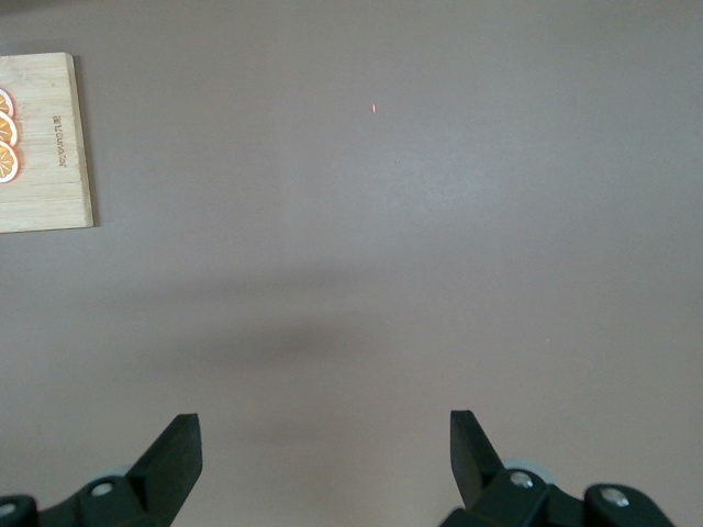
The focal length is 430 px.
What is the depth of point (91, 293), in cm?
62.4
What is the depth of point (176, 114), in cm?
59.1
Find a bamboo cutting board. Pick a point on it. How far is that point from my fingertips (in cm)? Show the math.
Where the fingertips would meet: pixel (326, 419), depth ≈ 16.4 cm
Bamboo cutting board: pixel (45, 194), depth ≈ 59.4 cm
Ahead = object depth − fingertip depth = 59.4 − 16.4 = 43.0 cm
Right of the fingertips ≈ -42.5 cm
Down from the fingertips ≈ -15.9 cm
Distance = √(ahead² + right² + down²) = √(43.0² + (-42.5)² + (-15.9)²) = 62.5 cm
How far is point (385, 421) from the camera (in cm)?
63.3
